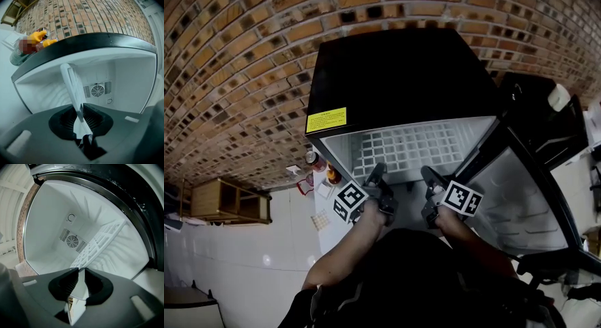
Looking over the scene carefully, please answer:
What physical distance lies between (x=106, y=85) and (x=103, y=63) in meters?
0.135

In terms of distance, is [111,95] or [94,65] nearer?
[94,65]

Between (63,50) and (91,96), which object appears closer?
(63,50)

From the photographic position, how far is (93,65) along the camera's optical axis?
249 mm

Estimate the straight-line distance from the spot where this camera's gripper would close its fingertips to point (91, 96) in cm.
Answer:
22.1

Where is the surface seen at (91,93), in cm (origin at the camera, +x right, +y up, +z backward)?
(6.6, -7.2, -31.0)

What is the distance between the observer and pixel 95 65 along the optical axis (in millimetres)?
250

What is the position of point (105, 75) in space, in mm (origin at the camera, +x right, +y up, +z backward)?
(140, 40, -269)

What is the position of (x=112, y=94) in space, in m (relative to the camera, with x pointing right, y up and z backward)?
(0.219, -0.089, -0.317)

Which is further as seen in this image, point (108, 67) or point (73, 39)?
point (108, 67)

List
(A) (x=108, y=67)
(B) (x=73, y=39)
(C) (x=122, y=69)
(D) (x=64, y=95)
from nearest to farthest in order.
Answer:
(B) (x=73, y=39), (C) (x=122, y=69), (A) (x=108, y=67), (D) (x=64, y=95)

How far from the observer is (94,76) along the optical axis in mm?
271

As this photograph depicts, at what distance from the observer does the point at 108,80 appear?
0.281 metres

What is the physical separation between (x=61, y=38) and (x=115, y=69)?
0.423 meters

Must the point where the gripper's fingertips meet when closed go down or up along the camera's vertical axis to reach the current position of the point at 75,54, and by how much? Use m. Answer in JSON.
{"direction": "up", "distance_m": 0.083}

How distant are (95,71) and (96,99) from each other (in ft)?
0.642

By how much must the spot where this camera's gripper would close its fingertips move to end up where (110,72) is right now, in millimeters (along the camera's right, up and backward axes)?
(170, 104, -153)

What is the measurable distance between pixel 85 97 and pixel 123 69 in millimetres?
274

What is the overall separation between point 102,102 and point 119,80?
0.196 metres

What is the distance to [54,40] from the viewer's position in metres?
0.115

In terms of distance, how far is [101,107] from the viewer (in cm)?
7.3

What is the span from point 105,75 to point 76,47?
0.265 m

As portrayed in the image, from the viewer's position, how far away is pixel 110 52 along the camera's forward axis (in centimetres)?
5.0

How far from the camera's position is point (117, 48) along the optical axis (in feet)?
0.153

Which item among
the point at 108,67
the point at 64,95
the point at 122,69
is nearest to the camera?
the point at 122,69

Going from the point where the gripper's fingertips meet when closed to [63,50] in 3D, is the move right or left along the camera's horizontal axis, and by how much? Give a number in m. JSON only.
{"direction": "left", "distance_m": 0.023}

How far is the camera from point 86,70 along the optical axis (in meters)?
0.260
